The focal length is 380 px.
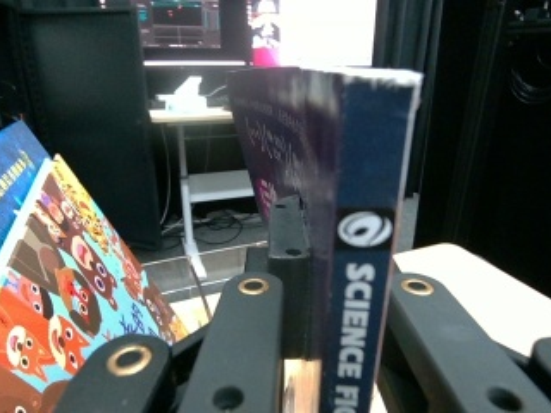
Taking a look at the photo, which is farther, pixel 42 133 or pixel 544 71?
pixel 42 133

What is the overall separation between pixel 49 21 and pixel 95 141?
50.3 cm

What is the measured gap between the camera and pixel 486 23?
1317 millimetres

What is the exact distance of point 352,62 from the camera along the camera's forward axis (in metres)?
1.850

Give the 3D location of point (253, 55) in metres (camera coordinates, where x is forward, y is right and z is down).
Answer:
(1.764, -0.102, -0.712)

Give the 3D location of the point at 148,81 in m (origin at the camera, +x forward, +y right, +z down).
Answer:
(1.636, -0.555, -0.547)

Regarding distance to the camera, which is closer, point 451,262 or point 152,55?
point 451,262

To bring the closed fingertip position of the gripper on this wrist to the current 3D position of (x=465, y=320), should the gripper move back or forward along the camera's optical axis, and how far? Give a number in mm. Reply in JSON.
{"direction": "back", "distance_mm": 49}

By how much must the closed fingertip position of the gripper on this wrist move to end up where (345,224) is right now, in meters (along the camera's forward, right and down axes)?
(-0.060, 0.000, -0.005)

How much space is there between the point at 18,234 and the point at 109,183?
1626 mm

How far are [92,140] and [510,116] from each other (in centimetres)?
171.4

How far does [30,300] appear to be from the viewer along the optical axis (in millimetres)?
164

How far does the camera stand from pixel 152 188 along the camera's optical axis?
5.238ft

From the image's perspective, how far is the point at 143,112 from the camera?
147.0cm

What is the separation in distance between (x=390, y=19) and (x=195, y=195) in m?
1.586

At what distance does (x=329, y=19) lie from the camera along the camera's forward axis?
176.0 centimetres

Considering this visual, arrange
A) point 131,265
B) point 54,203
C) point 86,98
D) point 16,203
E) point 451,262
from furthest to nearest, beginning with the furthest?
point 86,98, point 451,262, point 131,265, point 54,203, point 16,203

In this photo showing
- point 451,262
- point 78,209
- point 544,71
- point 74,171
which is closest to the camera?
point 78,209

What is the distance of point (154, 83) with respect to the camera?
1.647 meters

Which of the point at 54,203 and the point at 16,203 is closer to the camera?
the point at 16,203

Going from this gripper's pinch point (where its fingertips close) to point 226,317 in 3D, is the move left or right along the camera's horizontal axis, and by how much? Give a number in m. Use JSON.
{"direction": "left", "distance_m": 0.018}

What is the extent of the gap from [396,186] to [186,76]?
180.0 centimetres

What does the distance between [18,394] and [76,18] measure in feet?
5.588

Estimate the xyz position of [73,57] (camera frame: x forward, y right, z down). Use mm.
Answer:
(1516, -824, -607)

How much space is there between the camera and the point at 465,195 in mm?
1483

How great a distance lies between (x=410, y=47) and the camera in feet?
7.741

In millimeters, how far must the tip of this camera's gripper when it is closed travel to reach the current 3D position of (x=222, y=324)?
55
